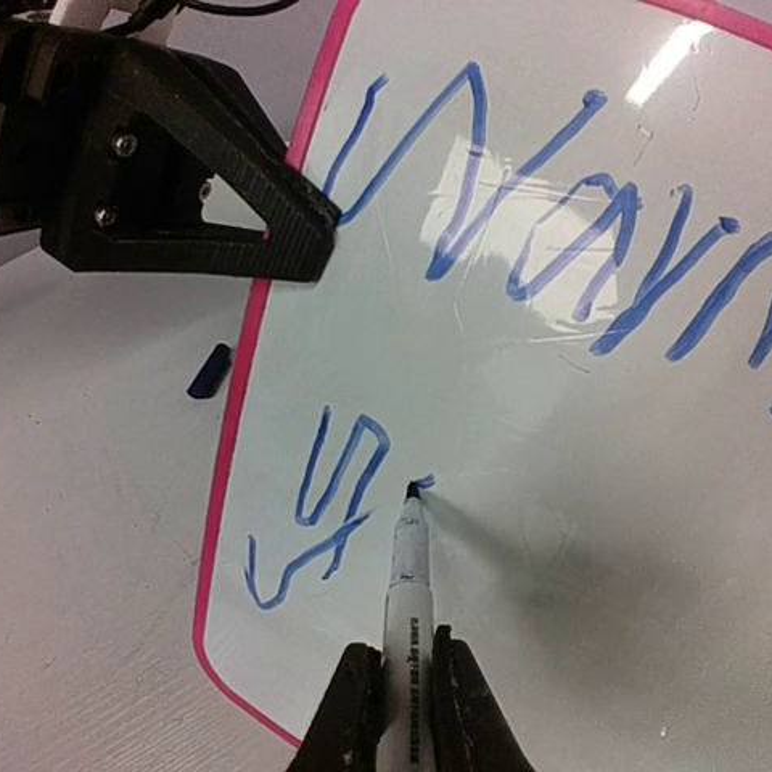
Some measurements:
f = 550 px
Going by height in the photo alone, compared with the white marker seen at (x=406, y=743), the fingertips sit higher.
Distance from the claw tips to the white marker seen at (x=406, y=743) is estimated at 2 centimeters.
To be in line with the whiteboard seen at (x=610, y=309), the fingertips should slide 4 centimeters right.
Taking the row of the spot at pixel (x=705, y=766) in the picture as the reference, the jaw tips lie above it.
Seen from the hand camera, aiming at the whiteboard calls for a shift up.
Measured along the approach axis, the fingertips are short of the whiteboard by 5 centimeters.
